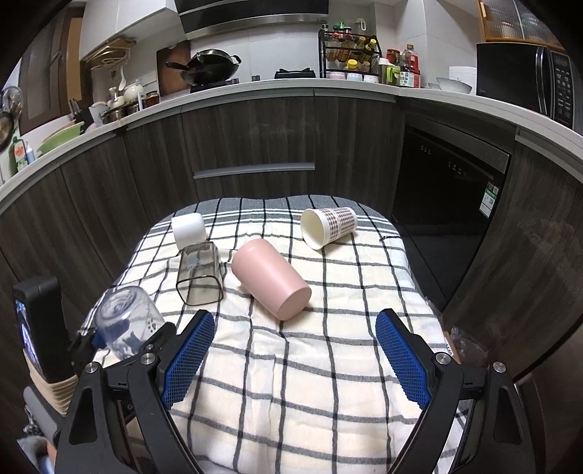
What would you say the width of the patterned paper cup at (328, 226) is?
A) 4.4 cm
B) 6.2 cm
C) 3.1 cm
B
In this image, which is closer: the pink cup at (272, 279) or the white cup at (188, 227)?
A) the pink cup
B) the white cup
A
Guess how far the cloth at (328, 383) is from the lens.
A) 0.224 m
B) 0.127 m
A
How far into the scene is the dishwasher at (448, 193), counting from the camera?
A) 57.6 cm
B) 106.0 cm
A
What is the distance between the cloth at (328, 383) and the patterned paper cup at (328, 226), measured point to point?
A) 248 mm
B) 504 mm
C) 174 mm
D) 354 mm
A
